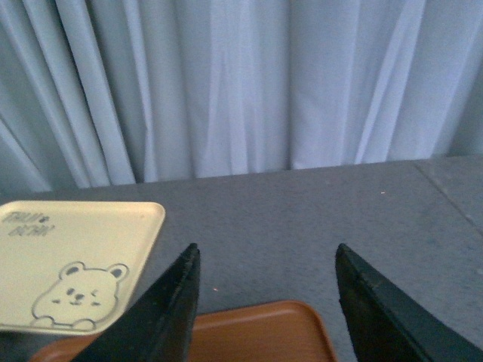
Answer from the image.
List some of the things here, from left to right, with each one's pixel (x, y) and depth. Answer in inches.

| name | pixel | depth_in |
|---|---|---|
| cream bear tray | [67, 268] | 16.0 |
| white curtain | [94, 93] | 18.2 |
| brown plastic tray | [284, 331] | 12.3 |

